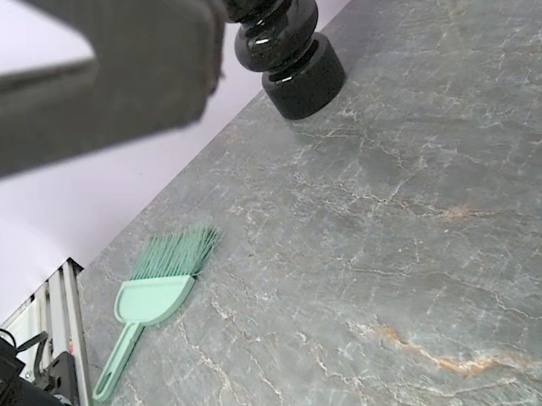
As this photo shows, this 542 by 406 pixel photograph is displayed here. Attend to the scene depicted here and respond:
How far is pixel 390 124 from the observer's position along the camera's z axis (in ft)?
1.509

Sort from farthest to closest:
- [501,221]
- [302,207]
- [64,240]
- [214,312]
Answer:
[64,240] > [302,207] > [214,312] > [501,221]

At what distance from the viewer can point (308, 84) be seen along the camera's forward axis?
53.6 centimetres

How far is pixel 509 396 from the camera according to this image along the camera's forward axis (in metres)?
0.244

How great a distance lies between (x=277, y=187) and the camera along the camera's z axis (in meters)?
0.500

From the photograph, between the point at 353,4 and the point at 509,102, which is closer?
the point at 509,102

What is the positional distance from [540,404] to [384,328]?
10.1cm

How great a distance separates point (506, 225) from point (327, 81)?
28.5 cm

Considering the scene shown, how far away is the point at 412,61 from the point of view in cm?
51.0

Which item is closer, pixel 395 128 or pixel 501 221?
pixel 501 221

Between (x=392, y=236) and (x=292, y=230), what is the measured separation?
0.342ft

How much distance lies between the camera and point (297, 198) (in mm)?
465

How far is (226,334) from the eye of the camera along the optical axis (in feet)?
1.297

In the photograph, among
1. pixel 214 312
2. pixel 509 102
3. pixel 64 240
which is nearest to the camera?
pixel 509 102

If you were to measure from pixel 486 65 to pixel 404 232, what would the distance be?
0.178 meters

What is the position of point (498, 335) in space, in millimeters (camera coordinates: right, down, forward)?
(130, 72, 269)

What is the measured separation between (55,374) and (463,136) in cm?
46.6

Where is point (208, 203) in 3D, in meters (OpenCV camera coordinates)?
(-0.077, 0.002, 0.565)

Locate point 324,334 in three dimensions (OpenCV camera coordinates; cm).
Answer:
(3.9, 9.1, 33.8)

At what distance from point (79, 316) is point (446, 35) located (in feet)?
1.680

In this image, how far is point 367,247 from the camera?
371 millimetres

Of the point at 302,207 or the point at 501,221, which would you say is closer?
the point at 501,221

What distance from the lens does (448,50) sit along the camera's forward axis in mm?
483
